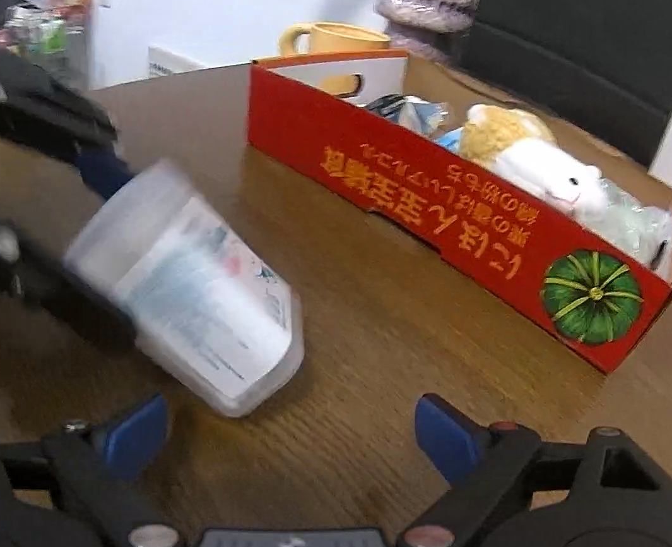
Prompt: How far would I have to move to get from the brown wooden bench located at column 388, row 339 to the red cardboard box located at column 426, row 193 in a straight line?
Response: That's roughly 9.9 cm.

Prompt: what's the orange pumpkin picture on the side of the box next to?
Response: the pumpkin is green, not orange; it's next to the yellow lettering

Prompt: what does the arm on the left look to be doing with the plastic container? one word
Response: gripping

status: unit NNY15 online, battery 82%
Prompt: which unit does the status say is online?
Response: NNY15

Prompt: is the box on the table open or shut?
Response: open at the top

